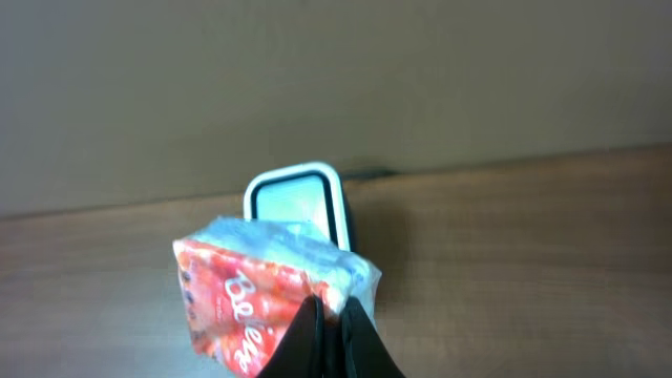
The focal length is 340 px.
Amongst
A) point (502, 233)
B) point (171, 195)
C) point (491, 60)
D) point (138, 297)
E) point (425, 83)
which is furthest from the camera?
point (171, 195)

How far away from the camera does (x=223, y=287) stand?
0.345ft

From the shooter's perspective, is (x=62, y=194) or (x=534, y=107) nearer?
(x=534, y=107)

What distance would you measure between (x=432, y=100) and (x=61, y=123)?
367mm

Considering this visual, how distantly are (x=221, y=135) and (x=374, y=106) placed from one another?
0.157 meters

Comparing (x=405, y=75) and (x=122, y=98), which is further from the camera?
(x=122, y=98)

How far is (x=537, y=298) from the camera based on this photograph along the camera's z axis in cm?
26.9

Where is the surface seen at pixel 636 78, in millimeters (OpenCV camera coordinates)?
(233, -84, 259)

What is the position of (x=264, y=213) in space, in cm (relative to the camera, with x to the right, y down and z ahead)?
(-5.8, 2.1, 28.9)

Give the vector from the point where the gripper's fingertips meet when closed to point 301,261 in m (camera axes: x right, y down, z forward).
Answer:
(-0.009, -0.013, 0.006)

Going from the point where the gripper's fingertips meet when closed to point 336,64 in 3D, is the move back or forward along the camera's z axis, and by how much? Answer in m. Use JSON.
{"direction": "forward", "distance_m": 0.172}

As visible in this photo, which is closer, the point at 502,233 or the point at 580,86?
the point at 580,86

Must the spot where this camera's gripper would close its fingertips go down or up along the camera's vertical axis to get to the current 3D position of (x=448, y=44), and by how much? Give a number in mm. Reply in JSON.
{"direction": "up", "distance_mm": 139}

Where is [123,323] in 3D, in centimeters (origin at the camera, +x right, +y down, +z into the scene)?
(-22.3, 14.5, 36.0)

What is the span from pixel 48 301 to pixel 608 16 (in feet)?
1.999

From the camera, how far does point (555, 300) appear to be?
264 millimetres

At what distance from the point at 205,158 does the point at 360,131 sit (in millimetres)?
177

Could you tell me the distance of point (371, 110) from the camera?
1.000 feet

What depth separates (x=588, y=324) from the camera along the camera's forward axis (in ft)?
0.819

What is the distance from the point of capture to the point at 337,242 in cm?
26.6

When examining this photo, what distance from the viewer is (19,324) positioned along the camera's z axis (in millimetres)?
398

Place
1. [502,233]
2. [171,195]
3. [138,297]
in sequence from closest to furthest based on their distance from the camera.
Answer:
[502,233] < [138,297] < [171,195]

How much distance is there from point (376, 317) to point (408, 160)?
0.161 meters

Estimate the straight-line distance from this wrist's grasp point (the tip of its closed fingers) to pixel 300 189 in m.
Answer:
0.198

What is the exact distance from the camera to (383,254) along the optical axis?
12.82 inches

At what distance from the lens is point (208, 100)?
12.04 inches

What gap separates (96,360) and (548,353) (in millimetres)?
414
